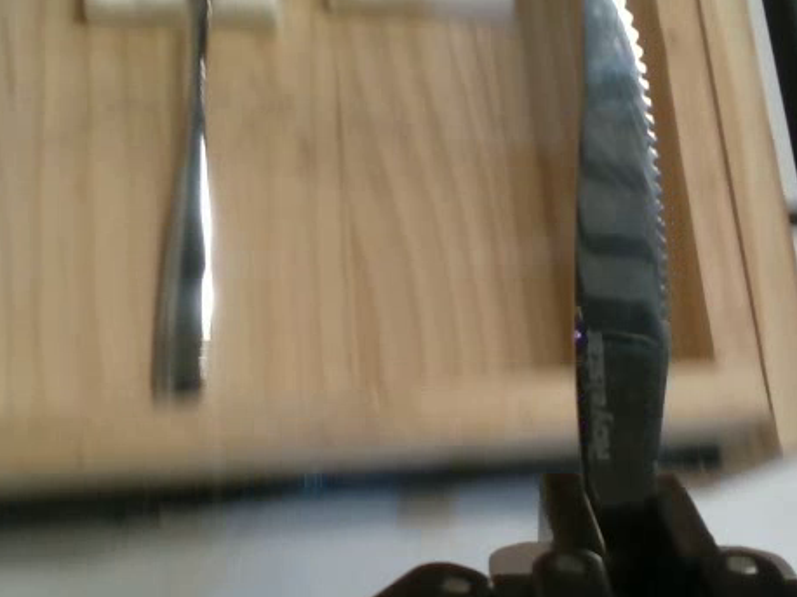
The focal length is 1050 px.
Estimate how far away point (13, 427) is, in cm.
32.0
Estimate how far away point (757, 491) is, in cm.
43.0
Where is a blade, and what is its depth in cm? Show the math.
Location: (620, 230)
Edges: (578, 228), (663, 228)
Apparent size = 663 - 578 = 85 px
Real size ~ 1.4 cm
Depth = focal length * real size / apparent size = 1050 * 1.4 / 85 = 17.3 cm
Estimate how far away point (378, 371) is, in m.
0.406
